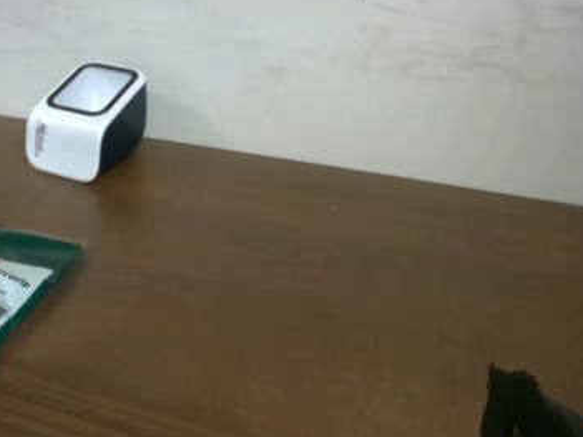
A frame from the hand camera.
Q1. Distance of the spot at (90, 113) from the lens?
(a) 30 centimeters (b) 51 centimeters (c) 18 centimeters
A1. (b)

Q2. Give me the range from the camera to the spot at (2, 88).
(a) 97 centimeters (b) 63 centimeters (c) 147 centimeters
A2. (b)

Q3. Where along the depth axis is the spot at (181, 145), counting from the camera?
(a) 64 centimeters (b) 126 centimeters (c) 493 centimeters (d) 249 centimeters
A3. (a)

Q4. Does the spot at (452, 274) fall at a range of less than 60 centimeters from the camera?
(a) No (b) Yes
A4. (b)

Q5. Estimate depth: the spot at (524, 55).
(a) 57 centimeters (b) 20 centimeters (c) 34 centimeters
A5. (a)

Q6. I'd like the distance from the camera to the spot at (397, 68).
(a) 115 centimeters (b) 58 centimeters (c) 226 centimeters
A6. (b)

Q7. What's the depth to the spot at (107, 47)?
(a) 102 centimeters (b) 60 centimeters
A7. (b)

